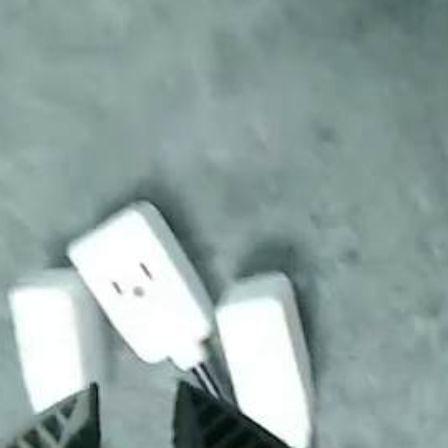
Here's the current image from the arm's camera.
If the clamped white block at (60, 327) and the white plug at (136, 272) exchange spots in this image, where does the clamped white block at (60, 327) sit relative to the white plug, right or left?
right

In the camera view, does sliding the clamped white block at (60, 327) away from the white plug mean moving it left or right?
left

